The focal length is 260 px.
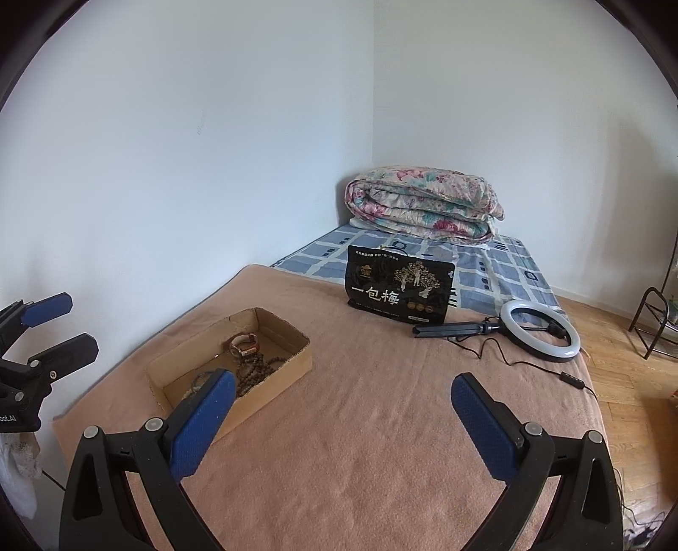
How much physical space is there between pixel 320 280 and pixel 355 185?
63.7 cm

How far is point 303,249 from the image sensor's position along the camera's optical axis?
1019 millimetres

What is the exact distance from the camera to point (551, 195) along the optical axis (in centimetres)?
112.3

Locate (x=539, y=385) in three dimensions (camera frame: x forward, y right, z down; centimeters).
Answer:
(37.8, 38.9, 18.0)

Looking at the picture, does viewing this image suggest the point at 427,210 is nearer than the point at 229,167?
No

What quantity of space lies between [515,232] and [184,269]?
5.612 feet

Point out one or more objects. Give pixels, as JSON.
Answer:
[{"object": "tray", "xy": [293, 354]}]

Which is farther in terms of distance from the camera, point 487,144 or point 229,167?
point 487,144

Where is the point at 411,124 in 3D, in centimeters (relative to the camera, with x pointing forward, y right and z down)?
(131.5, 43.1, -104.3)

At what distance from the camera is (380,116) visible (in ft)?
4.46

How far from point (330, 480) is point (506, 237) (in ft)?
5.14

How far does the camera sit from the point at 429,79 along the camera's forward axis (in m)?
1.11

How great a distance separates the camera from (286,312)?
1.957 feet

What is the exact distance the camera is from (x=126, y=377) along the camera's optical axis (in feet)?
1.22

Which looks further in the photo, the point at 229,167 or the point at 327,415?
the point at 229,167

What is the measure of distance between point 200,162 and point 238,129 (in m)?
0.16

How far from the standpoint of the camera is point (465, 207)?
1.01 meters

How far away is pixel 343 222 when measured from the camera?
1345 mm
